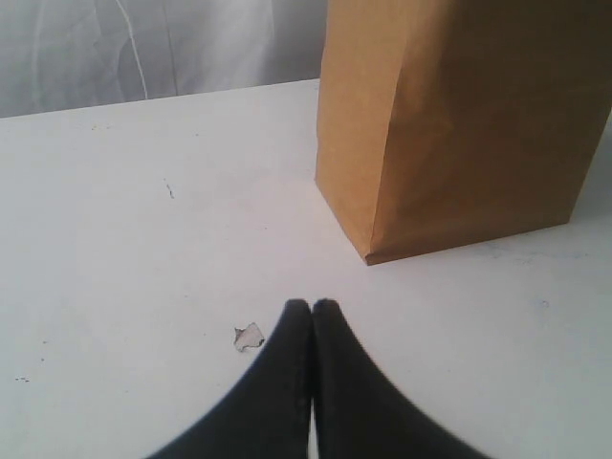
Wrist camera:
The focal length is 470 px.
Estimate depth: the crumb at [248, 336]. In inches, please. 13
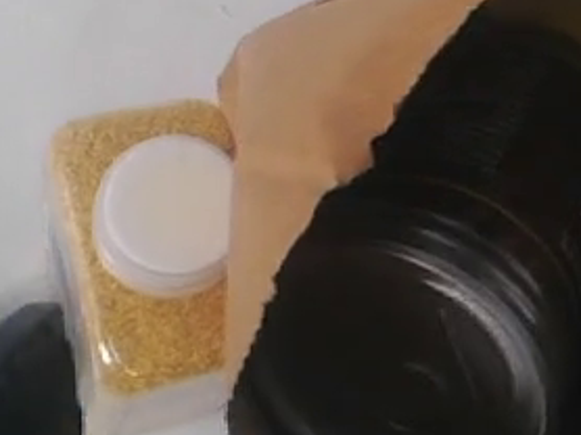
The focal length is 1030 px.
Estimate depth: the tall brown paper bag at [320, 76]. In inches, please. 9
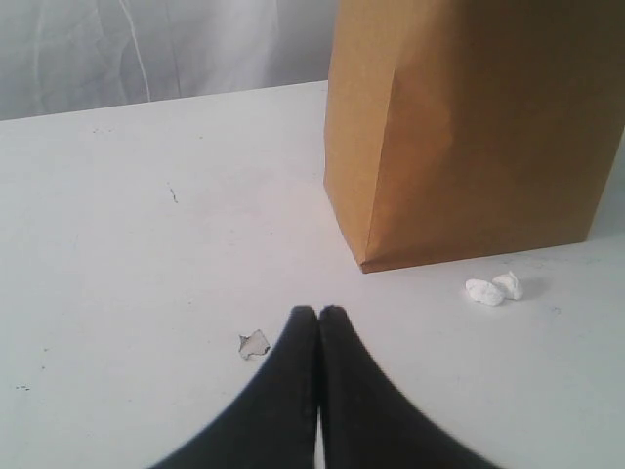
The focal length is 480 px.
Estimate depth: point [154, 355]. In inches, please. 13
